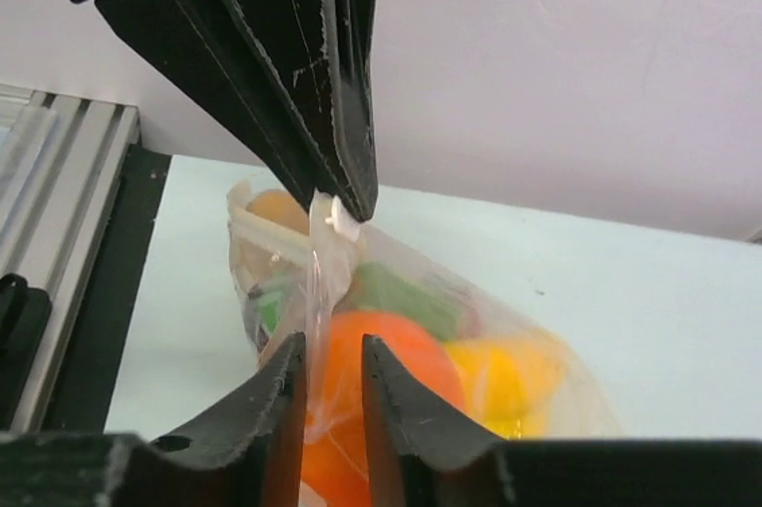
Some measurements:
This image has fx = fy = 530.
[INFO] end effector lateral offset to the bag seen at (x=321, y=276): Left by 0.003 m.
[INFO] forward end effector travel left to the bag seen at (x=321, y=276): 0.017 m.
